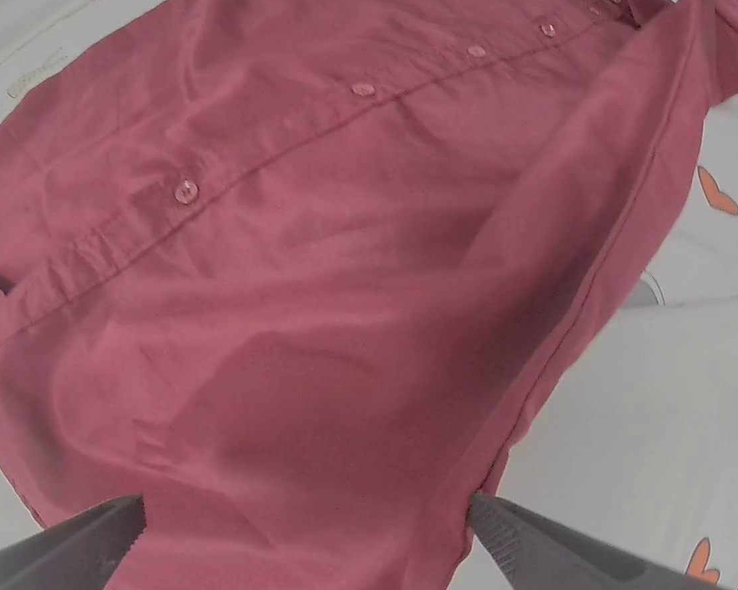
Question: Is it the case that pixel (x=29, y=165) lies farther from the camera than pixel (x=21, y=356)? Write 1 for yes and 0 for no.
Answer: 1

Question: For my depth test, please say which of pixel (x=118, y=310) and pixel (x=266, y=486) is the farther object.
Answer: Pixel (x=118, y=310).

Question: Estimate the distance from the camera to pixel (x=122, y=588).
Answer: 9 centimetres.

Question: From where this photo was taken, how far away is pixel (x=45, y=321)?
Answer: 12 centimetres.

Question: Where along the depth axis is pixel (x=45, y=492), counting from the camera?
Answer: 9 centimetres.

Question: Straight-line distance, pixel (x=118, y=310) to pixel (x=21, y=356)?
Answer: 7 centimetres.

